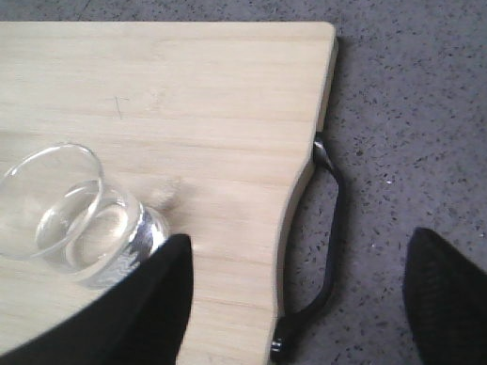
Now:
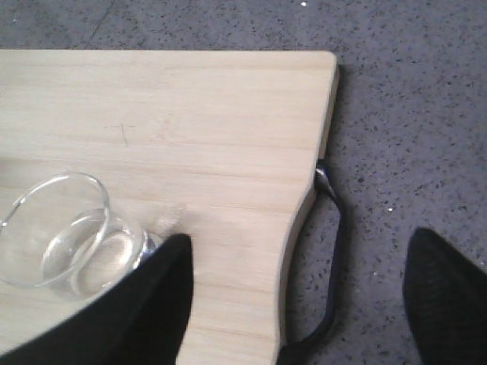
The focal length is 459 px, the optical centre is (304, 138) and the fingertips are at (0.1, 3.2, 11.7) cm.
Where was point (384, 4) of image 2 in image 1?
out of view
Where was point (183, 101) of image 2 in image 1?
[178, 73]
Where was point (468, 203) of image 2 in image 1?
[468, 175]
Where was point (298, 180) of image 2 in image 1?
[296, 152]
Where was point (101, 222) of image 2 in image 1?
[95, 194]
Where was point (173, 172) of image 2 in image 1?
[168, 145]
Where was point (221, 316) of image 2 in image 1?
[219, 288]
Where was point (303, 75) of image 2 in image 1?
[301, 47]
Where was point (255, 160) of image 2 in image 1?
[252, 133]
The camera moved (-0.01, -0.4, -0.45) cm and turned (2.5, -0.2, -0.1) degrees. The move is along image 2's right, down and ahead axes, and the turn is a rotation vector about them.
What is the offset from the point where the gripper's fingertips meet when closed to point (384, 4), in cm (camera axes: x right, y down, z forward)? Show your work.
In image 1: out of view, so can't triangulate
Estimated depth ≈ 34.5 cm
Right of the camera = (x - centre x) · depth / focal length = (384 - 304) · 34.5 / 459 = 6.0 cm
Down from the camera = (y - centre y) · depth / focal length = (4 - 138) · 34.5 / 459 = -10.1 cm
From the fingertips = (right, down, depth) - fingertips = (6.0, -10.1, 34.5) - (0.1, 3.2, 11.7) = (5.9, -13.3, 22.8) cm
Is that point where the fingertips would close? no
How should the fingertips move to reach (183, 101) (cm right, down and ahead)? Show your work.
In image 1: (178, 73)
Lens distortion: small
Without the rotation = (178, 73) rotated by (-2.5, 0.2, 0.1) degrees = (180, 93)
Parallax in y = 93 - 101 = -8 px, too small to triangulate
Estimated depth ≈ 29.5 cm
Right of the camera = (x - centre x) · depth / focal length = (183 - 304) · 29.5 / 459 = -7.8 cm
Down from the camera = (y - centre y) · depth / focal length = (101 - 138) · 29.5 / 459 = -2.4 cm
From the fingertips = (right, down, depth) - fingertips = (-7.8, -2.4, 29.5) - (0.1, 3.2, 11.7) = (-7.9, -5.6, 17.8) cm
Is that point where the fingertips would close? no
